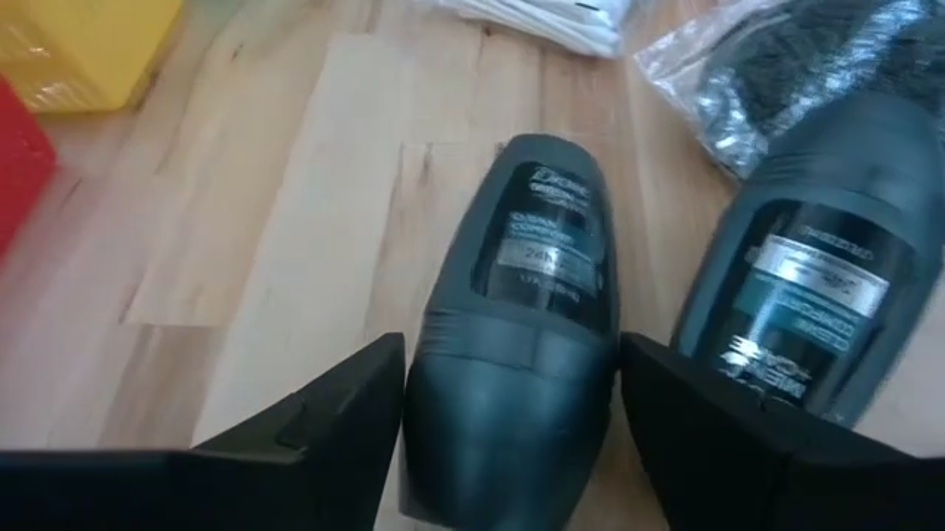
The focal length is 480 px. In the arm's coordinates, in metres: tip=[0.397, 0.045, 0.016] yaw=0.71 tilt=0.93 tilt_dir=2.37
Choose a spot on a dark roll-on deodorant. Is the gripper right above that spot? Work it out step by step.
Dark roll-on deodorant: at (526, 280)
Spot straight below the gripper: (519, 353)
Offset right in the picture: about 0.003 m
Offset up in the picture: about 0.012 m
Picture right, in the arm's axes = (cos(yaw), sin(yaw)) = (cos(0.71), sin(0.71)) = (0.758, 0.652)
Picture up, in the arm's axes = (-sin(yaw), cos(yaw)) = (-0.652, 0.758)
Move = offset right * picture right + offset up * picture up = 0.003 * (0.758, 0.652) + 0.012 * (-0.652, 0.758) = (-0.006, 0.011) m
Target = tip + move = (0.397, 0.045) + (-0.006, 0.011) = (0.391, 0.056) m
Distance to move = sqrt((-0.006)^2 + 0.011^2) = 0.013 m
Lined up (within 0.02 m)? 0.013 < 0.02, so yes
